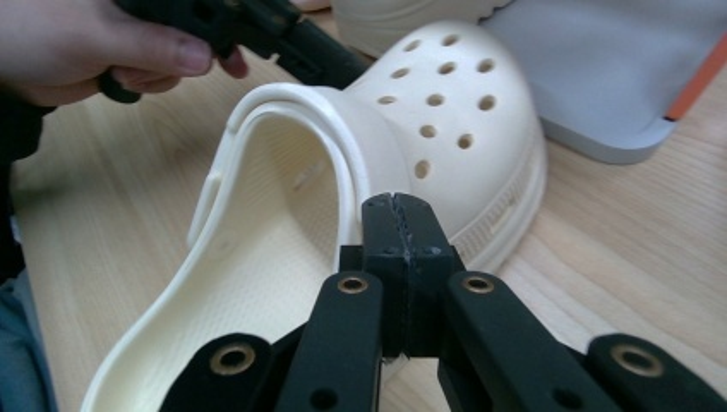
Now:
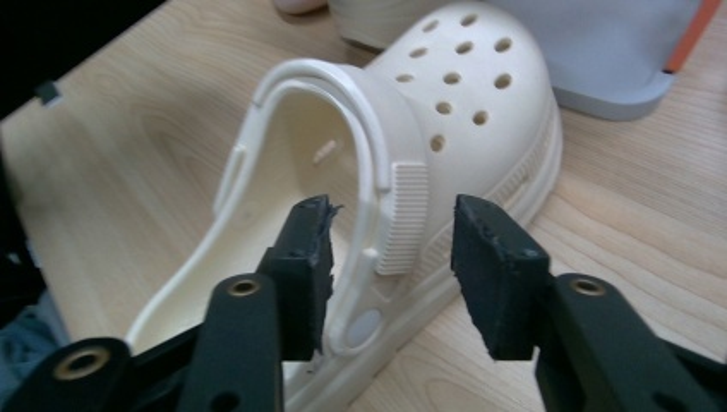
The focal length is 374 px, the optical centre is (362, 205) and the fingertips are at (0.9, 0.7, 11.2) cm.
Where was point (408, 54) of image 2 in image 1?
[391, 74]
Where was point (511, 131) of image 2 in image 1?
[496, 155]
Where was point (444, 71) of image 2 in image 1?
[428, 92]
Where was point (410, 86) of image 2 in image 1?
[393, 108]
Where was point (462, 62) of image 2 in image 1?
[445, 83]
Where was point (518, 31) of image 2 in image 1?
[501, 53]
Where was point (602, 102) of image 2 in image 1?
[595, 142]
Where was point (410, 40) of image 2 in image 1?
[392, 60]
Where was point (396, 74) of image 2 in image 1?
[378, 96]
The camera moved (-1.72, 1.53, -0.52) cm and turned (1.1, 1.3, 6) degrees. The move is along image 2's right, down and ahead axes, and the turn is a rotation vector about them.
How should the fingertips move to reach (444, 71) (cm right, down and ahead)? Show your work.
In image 1: (428, 92)
Lens distortion: small
With the camera's turn undone = (428, 92) rotated by (-1.1, -1.3, -6) degrees = (407, 94)
Parallax in x = 407 - 444 = -37 px
Pixels from centre = 407 - 362 = 45 px
Depth = (focal length * move right - pixels from centre * move ahead) / parallax = (374 * (-1.72) - 45 * (-0.52)) / (-37) = (-643.28 - (-23.4)) / (-37) = -619.88 / (-37) = 16.8 cm
Right of the camera = (x - centre x) * depth / focal length = (444 - 362) * 16.8 / 374 = 3.7 cm
Down from the camera = (y - centre y) * depth / focal length = (71 - 205) * 16.8 / 374 = -6.0 cm
From the fingertips = (right, down, depth) - fingertips = (3.7, -6.0, 16.8) - (0.9, 0.7, 11.2) = (2.8, -6.7, 5.6) cm
Between the fingers? no
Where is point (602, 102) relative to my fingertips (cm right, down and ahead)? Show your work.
In image 1: (595, 142)
Lens distortion: small
With the camera's turn undone = (595, 142) rotated by (-1.1, -1.3, -6) degrees = (575, 127)
Parallax in x = 575 - 602 = -27 px
Pixels from centre = 575 - 362 = 213 px
Depth = (focal length * move right - pixels from centre * move ahead) / parallax = (374 * (-1.72) - 213 * (-0.52)) / (-27) = (-643.28 - (-110.76)) / (-27) = -532.52 / (-27) = 19.7 cm
Right of the camera: about 12.8 cm
Down from the camera: about -5.5 cm
From the fingertips = (right, down, depth) - fingertips = (12.8, -5.5, 19.7) - (0.9, 0.7, 11.2) = (11.9, -6.2, 8.5) cm
Between the fingers? no
